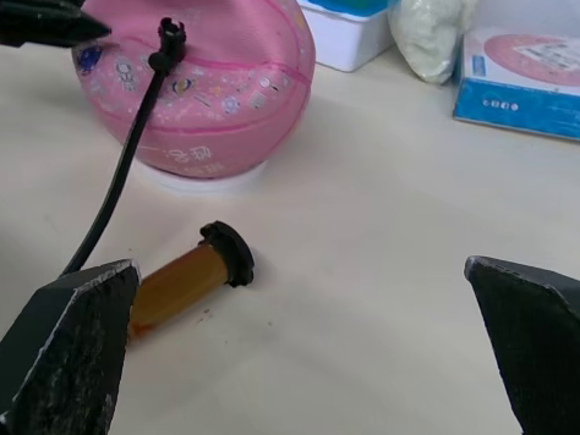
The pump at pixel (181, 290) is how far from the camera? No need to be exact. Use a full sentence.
From the lens, the pump at pixel (181, 290) is about 27 centimetres away.
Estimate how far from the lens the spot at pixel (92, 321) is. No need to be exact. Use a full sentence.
The distance between the lens and the spot at pixel (92, 321) is 7 centimetres.
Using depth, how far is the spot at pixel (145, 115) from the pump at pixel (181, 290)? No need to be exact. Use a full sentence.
A string stretched from the spot at pixel (145, 115) to the pump at pixel (181, 290) would measure 11 centimetres.
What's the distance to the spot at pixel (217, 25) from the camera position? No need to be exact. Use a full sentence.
Along the camera's viewing axis, the spot at pixel (217, 25) is 31 centimetres out.
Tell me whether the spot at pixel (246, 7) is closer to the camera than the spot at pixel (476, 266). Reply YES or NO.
NO
